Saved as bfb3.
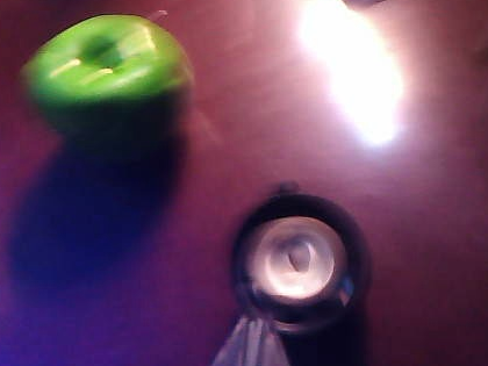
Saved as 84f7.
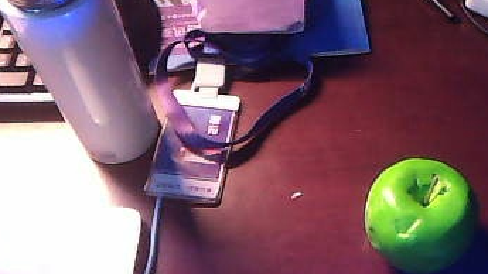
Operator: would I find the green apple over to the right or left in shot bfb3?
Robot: Left
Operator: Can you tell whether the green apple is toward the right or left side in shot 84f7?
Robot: Right
